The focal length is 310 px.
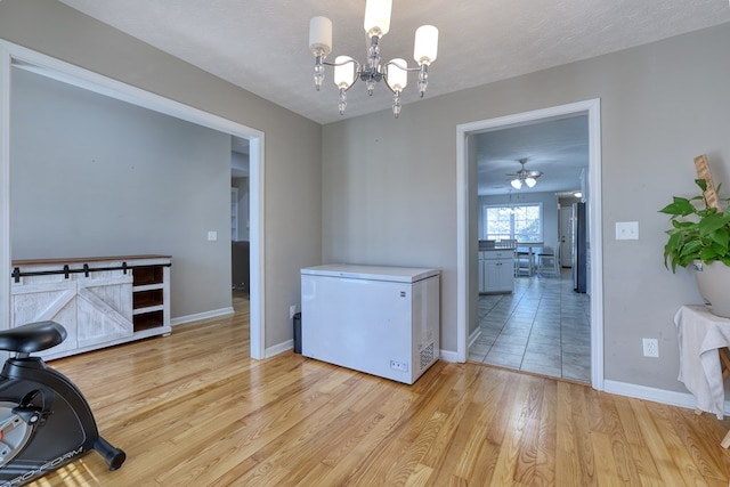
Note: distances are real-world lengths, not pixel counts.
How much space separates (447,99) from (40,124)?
385 centimetres

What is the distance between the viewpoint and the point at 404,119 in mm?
2988

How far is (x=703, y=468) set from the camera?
1452mm

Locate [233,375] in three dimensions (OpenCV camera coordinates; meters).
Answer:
(-1.05, 1.05, 2.50)

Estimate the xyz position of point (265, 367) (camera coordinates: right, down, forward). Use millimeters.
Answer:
(-845, 1052, 2658)

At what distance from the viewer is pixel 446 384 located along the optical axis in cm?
234

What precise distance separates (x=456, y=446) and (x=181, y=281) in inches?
147

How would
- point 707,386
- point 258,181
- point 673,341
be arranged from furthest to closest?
point 258,181, point 673,341, point 707,386

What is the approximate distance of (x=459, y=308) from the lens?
2727mm

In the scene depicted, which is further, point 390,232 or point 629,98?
point 390,232

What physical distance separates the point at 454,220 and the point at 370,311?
1.08 metres

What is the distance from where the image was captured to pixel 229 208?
455 cm

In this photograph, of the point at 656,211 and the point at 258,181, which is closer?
the point at 656,211

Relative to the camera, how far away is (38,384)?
1.42 m

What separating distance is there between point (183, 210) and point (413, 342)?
3.44 meters

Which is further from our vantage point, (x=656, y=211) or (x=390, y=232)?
(x=390, y=232)

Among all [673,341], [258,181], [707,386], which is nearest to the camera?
[707,386]

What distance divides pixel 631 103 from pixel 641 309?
139cm

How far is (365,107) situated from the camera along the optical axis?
3.06 meters

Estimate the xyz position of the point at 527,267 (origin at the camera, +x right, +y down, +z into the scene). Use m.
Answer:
(4.86, 0.72, 9.40)

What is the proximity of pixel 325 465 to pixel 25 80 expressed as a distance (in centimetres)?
418

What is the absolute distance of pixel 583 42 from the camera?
6.70 ft

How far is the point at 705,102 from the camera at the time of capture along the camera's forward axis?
1.94m
